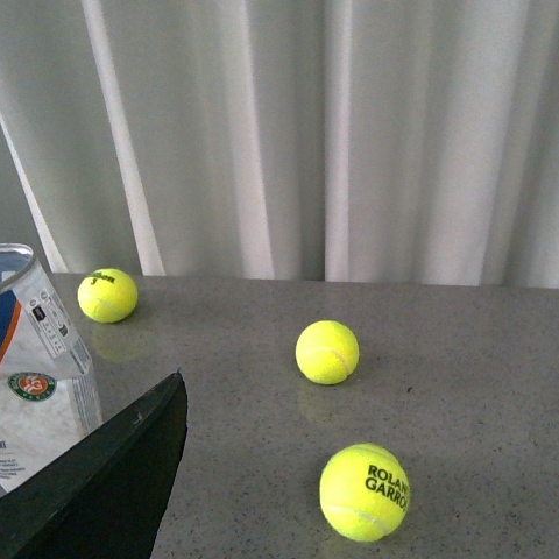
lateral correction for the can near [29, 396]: Left
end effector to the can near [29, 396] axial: 12.6 centimeters
